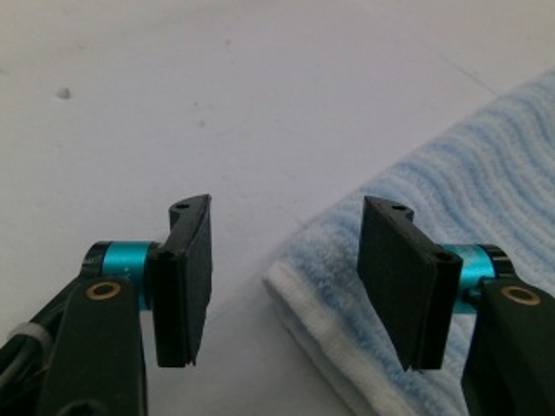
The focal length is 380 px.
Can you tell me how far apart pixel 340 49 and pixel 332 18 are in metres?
0.032

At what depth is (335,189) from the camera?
148 millimetres

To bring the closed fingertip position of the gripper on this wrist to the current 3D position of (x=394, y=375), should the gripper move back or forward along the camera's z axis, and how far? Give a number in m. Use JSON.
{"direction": "back", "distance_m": 0.023}

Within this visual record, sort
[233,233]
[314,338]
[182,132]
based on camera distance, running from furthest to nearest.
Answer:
[182,132] > [233,233] > [314,338]

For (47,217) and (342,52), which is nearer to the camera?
(47,217)

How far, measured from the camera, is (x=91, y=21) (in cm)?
18.2

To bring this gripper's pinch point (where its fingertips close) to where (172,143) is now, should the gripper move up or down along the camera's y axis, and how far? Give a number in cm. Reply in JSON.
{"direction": "up", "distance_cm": 3.3}

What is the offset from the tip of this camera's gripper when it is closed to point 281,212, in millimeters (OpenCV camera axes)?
(0, -6, 23)

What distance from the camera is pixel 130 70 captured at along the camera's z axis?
167mm

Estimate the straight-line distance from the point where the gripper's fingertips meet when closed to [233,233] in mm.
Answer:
22

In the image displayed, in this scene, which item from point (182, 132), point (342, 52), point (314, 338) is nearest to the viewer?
point (314, 338)

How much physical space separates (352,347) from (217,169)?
79mm

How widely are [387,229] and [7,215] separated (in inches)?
4.55

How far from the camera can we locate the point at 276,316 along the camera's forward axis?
114 mm

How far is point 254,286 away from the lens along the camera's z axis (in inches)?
4.65

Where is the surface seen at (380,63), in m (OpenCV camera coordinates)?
(0.055, -0.078, 0.207)

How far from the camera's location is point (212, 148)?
0.149m

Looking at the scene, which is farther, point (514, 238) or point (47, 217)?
point (514, 238)

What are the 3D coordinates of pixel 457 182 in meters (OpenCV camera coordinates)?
(0.065, -0.009, 0.141)

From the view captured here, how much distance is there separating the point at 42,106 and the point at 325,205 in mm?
119

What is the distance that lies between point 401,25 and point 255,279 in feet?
0.646

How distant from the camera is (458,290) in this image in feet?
0.255

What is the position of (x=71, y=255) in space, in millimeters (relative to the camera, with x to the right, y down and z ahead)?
(-64, 15, 112)

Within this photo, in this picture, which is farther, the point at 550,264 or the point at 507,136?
the point at 507,136

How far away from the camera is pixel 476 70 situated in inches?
8.69

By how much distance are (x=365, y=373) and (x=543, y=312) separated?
0.172ft

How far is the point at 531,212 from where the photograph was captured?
0.155 metres
